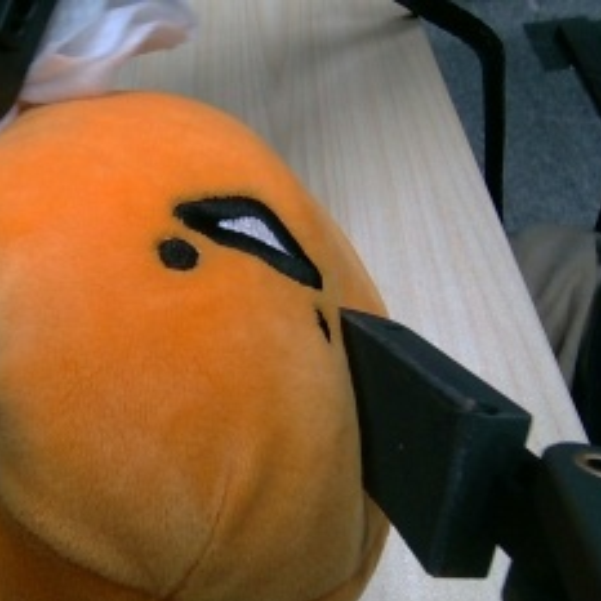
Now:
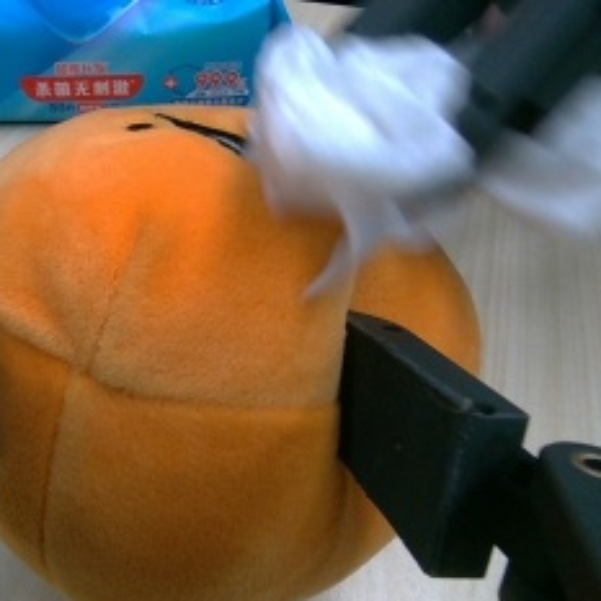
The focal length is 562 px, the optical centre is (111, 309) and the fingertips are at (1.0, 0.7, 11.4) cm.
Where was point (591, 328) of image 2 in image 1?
[416, 155]
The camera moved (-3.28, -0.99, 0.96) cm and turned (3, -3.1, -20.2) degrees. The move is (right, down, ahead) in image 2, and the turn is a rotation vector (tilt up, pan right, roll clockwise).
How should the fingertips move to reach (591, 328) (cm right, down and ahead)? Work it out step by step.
In image 1: (416, 155)
Lens distortion: small
Without the rotation = (416, 155) rotated by (-3, 3.1, 20.2) degrees = (484, 303)
Disparity in x = 484 - 591 = -107 px
Pixels from centre = 484 - 111 = 373 px
Depth = (focal length * move right - pixels from centre * move ahead) / disparity = (562 * (-3.28) - 373 * 0.96) / (-107) = (-1843.36 - 358.08) / (-107) = -2201.44 / (-107) = 20.6 cm
Right of the camera ~ 17.8 cm
Down from the camera ~ 0.7 cm
From the fingertips = (right, down, depth) - fingertips = (17.8, 0.7, 20.6) - (1.0, 0.7, 11.4) = (16.8, 0.0, 9.2) cm
Is that point where the fingertips would close? no
